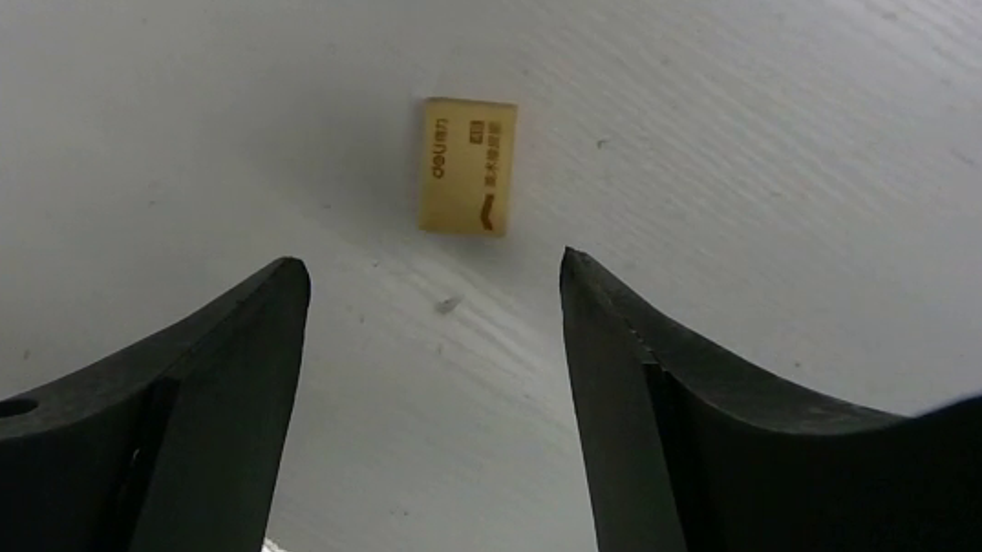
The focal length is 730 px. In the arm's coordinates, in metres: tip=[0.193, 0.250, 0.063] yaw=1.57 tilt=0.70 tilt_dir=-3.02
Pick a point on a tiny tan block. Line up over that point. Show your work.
Tiny tan block: pixel (469, 136)
Spot straight below the gripper: (450, 234)
Error right in the picture ≈ 0.004 m
Error up in the picture ≈ 0.024 m
Picture right, in the arm's axes = (cos(yaw), sin(yaw)) = (cos(1.57), sin(1.57)) = (0.001, 1.000)
Picture up, in the arm's axes = (-sin(yaw), cos(yaw)) = (-1.000, 0.001)
Move = error right × picture right + error up × picture up = 0.004 × (0.001, 1.000) + 0.024 × (-1.000, 0.001) = (-0.024, 0.004) m
Target = tip + move = (0.193, 0.250) + (-0.024, 0.004) = (0.169, 0.254) m
Distance to move = √((-0.024)² + 0.004²) = 0.024 m
Lined up to begin with (within 0.02 m)? 0.024 ≥ 0.02, so no
